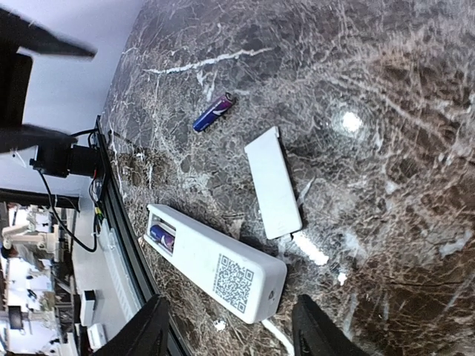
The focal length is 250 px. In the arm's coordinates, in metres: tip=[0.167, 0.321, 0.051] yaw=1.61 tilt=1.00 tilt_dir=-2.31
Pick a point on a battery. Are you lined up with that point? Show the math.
Battery: pixel (226, 100)
Where the gripper would land if it went straight down: (296, 286)
Offset right in the picture: about -0.047 m
Offset up in the picture: about 0.121 m
Picture right, in the arm's axes = (cos(yaw), sin(yaw)) = (cos(1.61), sin(1.61)) = (-0.039, 0.999)
Picture up, in the arm's axes = (-sin(yaw), cos(yaw)) = (-0.999, -0.039)
Move = offset right * picture right + offset up * picture up = -0.047 * (-0.039, 0.999) + 0.121 * (-0.999, -0.039) = (-0.119, -0.052) m
Target = tip + move = (0.167, 0.321) + (-0.119, -0.052) = (0.048, 0.269) m
Distance to move = sqrt((-0.119)^2 + (-0.052)^2) = 0.130 m
Lined up (within 0.02 m)? 0.130 >= 0.02, so no
